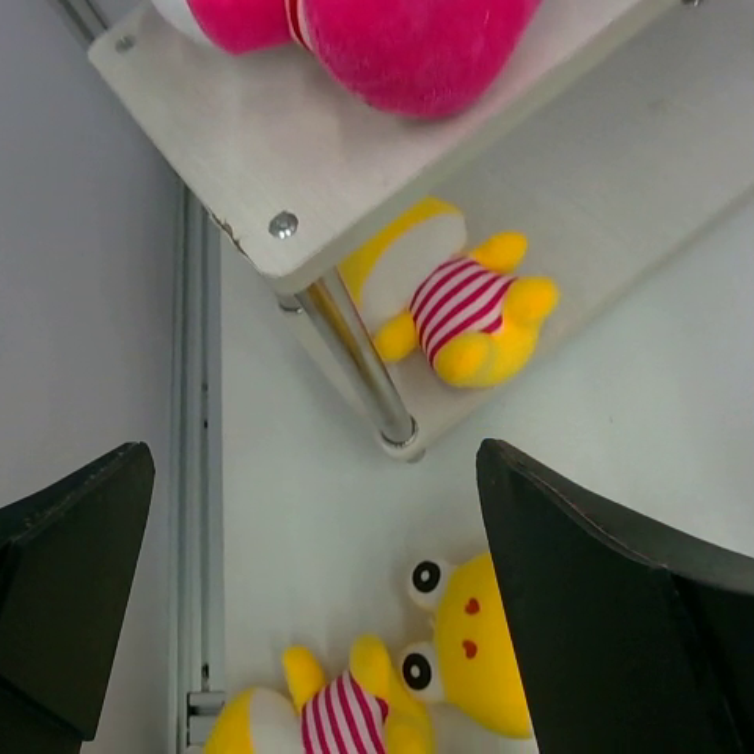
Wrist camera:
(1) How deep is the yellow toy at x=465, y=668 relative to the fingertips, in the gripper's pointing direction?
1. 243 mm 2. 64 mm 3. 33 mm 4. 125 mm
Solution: 3. 33 mm
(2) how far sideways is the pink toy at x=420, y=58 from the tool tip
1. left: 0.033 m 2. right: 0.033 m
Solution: 2. right: 0.033 m
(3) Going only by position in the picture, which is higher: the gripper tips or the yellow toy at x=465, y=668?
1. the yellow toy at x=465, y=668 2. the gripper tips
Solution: 2. the gripper tips
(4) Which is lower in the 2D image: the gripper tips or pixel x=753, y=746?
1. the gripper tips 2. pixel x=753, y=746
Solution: 2. pixel x=753, y=746
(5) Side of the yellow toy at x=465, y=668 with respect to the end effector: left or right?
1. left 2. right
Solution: 2. right
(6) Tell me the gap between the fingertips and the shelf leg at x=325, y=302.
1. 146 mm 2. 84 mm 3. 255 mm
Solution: 1. 146 mm
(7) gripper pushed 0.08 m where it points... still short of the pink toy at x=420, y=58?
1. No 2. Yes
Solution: 2. Yes
